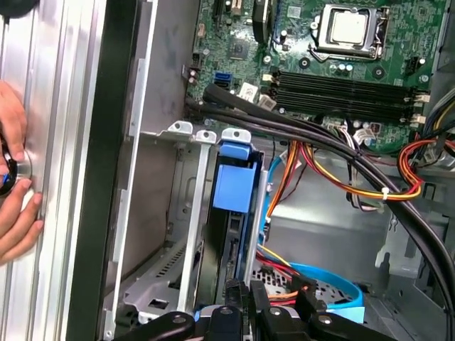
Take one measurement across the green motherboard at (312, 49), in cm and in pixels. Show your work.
Real span ~ 24.6 cm
Opposite edges: (194, 49), (435, 49)
Span in pixels = 435 - 194 = 241 px
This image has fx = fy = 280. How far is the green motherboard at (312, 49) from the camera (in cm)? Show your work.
Distance from the camera = focal length * real span / span in pixels = 280 * 24.6 / 241 = 28.6 cm
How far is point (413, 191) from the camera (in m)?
0.216
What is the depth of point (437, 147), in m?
0.241
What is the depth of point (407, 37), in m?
0.280
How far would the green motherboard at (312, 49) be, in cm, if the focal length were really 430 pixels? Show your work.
Distance from the camera = focal length * real span / span in pixels = 430 * 24.6 / 241 = 43.9 cm
